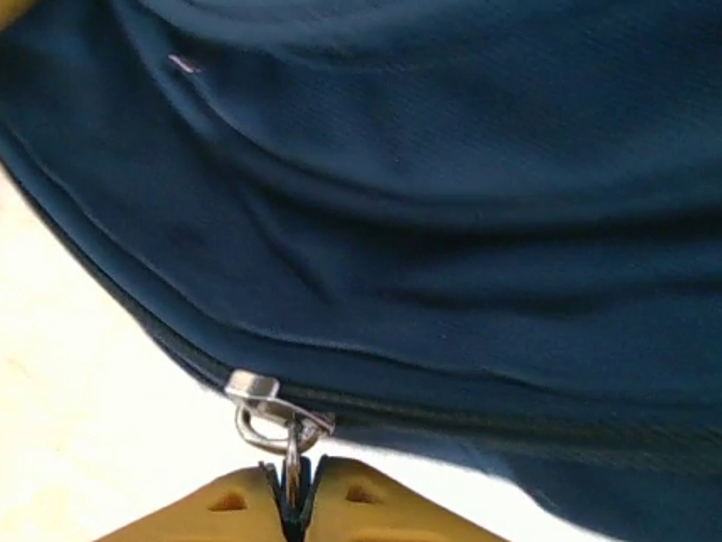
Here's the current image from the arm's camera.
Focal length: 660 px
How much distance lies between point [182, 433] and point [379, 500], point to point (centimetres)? 12.6
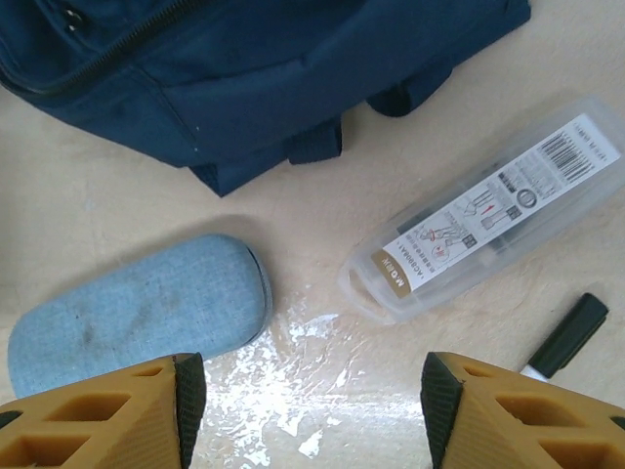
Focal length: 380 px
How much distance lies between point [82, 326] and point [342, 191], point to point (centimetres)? 15.9
